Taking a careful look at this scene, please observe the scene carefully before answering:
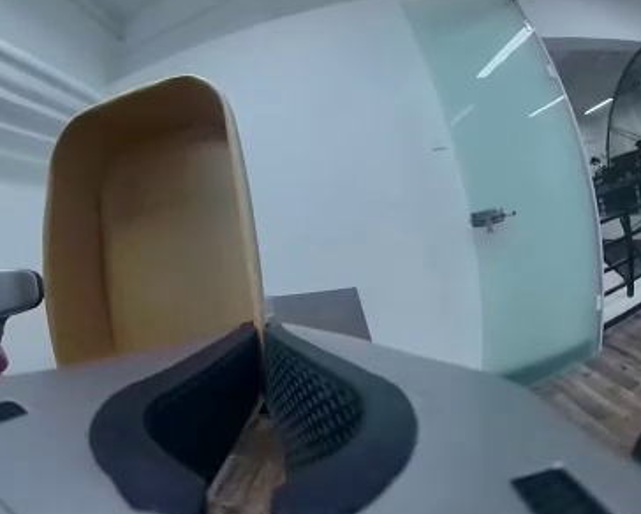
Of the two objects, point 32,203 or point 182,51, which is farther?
point 182,51

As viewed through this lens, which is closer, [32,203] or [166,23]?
[32,203]

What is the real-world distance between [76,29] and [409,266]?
315.1 centimetres

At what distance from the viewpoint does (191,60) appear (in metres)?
1.46

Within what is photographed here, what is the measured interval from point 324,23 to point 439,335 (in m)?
2.12

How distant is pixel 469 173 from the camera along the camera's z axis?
1483mm

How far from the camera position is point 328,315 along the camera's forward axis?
1167 millimetres

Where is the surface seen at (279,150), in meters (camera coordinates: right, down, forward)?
(-0.238, -0.645, 1.522)

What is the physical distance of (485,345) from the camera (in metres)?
1.59

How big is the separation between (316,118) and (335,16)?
80.3cm

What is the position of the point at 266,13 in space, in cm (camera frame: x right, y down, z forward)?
(-33.5, -191.0, 152.1)

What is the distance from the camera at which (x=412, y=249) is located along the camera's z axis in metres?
1.56

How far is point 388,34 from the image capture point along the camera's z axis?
138.4 cm

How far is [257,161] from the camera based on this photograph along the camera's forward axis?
1536 millimetres

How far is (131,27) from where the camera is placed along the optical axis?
1.52m

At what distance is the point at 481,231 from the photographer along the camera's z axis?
4.971 ft

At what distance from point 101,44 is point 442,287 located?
3.33 m

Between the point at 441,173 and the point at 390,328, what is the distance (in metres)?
0.94

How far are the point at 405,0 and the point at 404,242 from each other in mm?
1653

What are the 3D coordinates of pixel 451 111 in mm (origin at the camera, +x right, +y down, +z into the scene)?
(838, -824, 1438)
